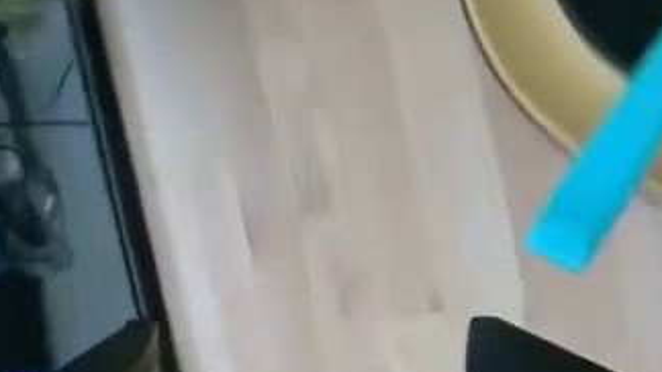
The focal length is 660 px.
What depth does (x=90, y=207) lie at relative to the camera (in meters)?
2.083

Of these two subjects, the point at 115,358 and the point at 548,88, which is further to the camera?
the point at 548,88

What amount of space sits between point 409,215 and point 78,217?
1973 millimetres

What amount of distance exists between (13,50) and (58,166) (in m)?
0.456

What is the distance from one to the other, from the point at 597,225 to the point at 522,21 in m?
0.152

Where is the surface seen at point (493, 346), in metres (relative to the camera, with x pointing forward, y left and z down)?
(0.097, -0.023, 0.023)

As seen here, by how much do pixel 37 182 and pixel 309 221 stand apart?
2.115 meters

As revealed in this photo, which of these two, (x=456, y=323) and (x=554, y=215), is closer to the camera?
(x=554, y=215)

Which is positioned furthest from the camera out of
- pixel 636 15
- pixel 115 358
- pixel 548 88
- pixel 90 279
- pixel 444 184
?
pixel 90 279

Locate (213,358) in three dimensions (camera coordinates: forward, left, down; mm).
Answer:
(497, 92, 134)

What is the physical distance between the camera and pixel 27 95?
2225 millimetres

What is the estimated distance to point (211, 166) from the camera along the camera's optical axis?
18.48 inches

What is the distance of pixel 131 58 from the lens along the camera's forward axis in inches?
20.04

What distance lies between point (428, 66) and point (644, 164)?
17.2cm

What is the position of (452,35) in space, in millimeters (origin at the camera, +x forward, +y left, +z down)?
(348, -60, -75)

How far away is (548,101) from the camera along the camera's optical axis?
304 millimetres

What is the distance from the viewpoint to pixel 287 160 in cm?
42.6

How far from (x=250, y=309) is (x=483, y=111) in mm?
219

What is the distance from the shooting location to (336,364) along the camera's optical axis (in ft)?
1.385

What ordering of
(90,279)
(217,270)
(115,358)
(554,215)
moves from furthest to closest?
(90,279) > (217,270) > (554,215) > (115,358)

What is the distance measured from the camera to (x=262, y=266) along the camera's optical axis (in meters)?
0.452

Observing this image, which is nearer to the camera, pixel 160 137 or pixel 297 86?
pixel 297 86

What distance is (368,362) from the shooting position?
1.330 ft
